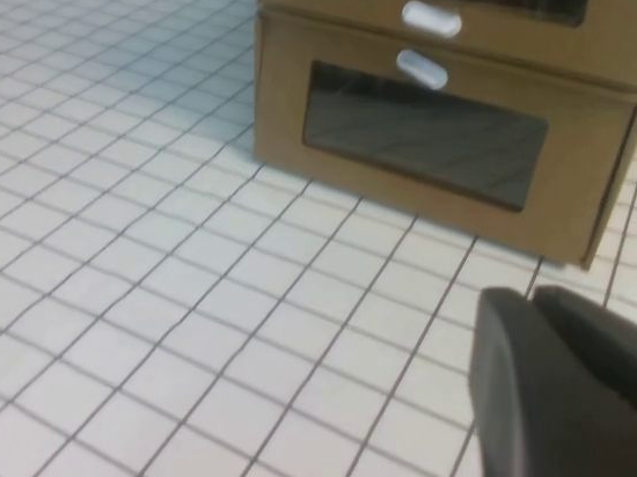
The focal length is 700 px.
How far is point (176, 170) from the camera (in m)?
0.619
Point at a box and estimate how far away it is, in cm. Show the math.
Pixel: (512, 155)
Opposite edges: (258, 97), (620, 184)
Size in the image = √((620 − 258)² + (184 − 97)²) = 372 px
Actual size ≈ 27.7 cm
Distance from the camera = focal length × actual size ÷ size in the image = 700 × 27.7 ÷ 372 = 52.1 cm
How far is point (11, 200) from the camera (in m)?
0.581
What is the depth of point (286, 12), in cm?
52.5
